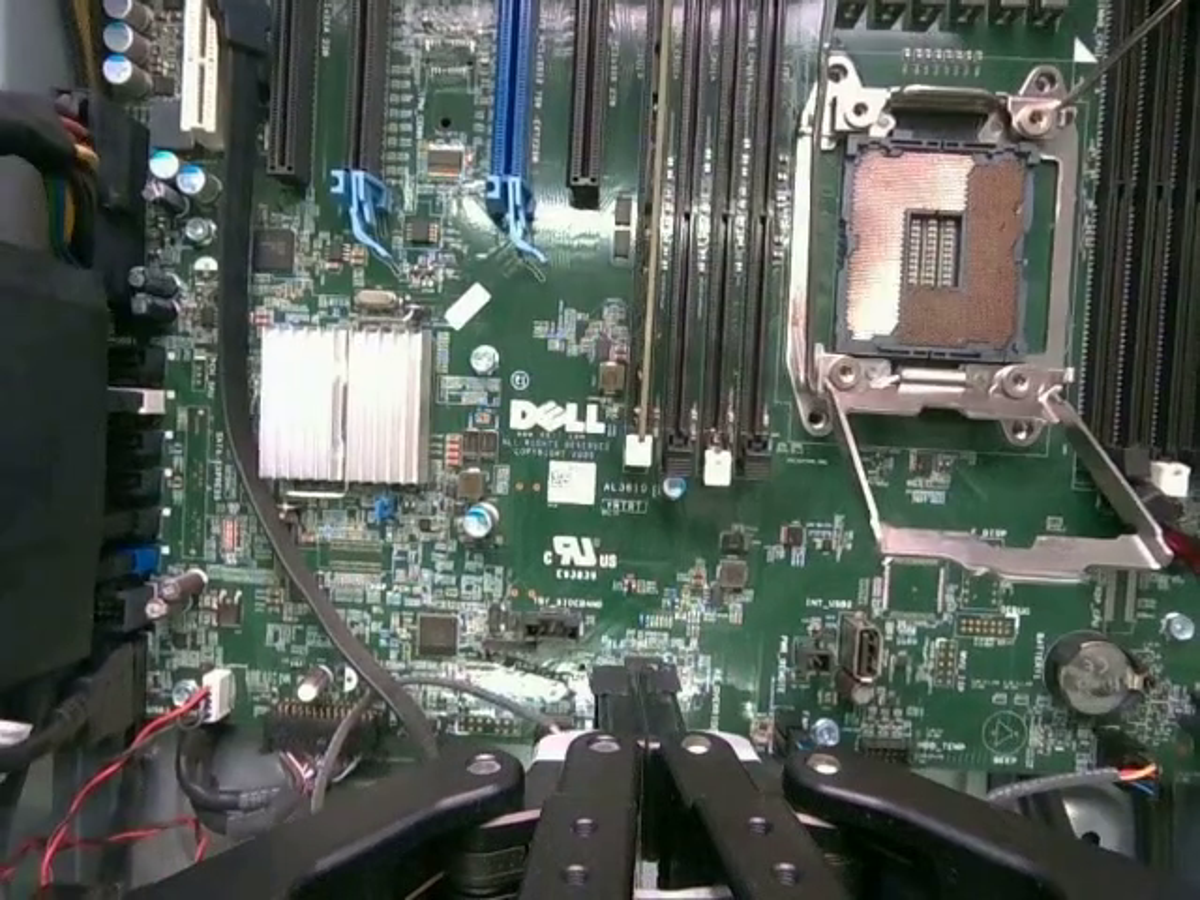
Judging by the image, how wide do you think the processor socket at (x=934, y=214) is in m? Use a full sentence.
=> To fit around the processor socket at (x=934, y=214), the fingers should spread 0.048 metres.
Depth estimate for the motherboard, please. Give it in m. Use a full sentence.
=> The distance from the camera to the motherboard is 0.200 metres.
